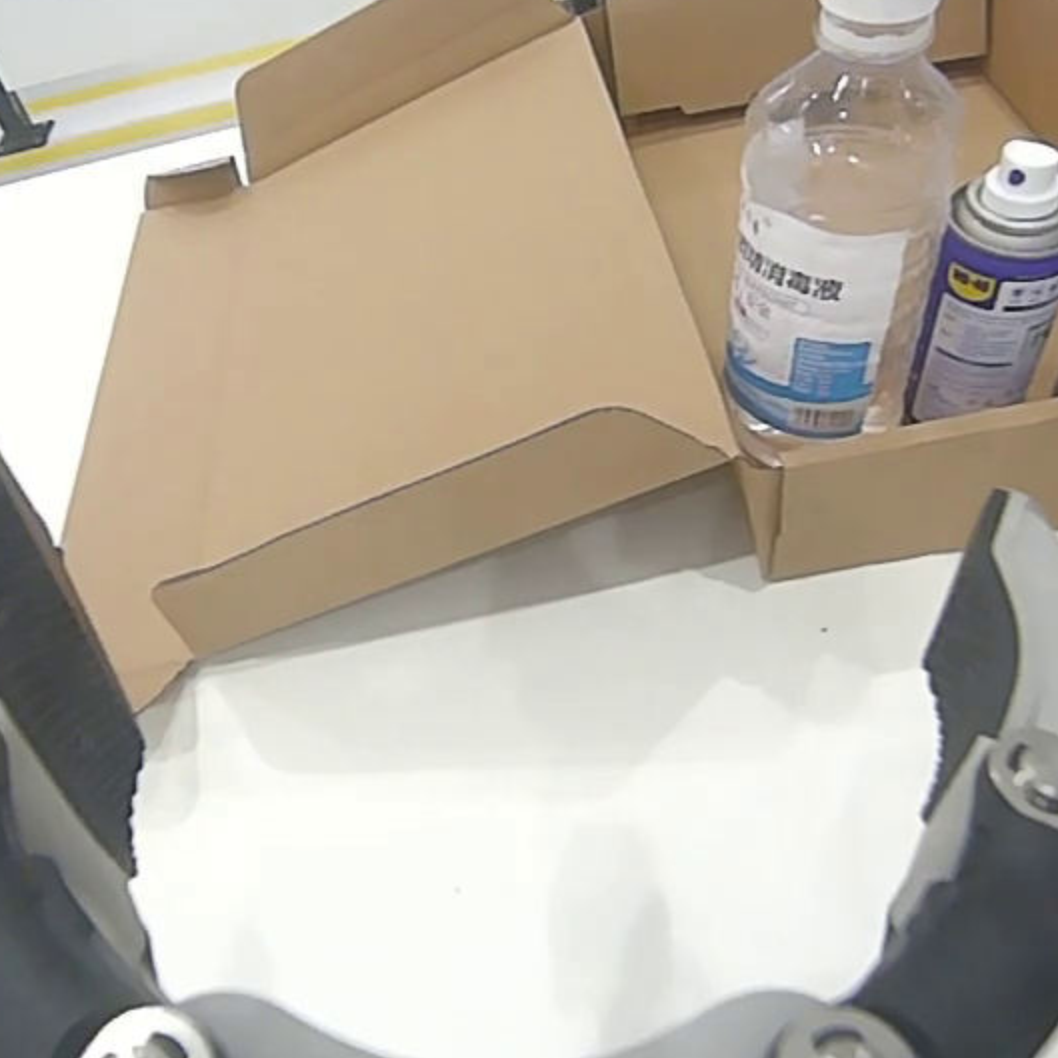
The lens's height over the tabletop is 12 inches.
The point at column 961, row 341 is 2 inches above the tabletop.
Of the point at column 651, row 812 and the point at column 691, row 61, the point at column 651, row 812 is lower.
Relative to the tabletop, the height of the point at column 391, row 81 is 2 inches.
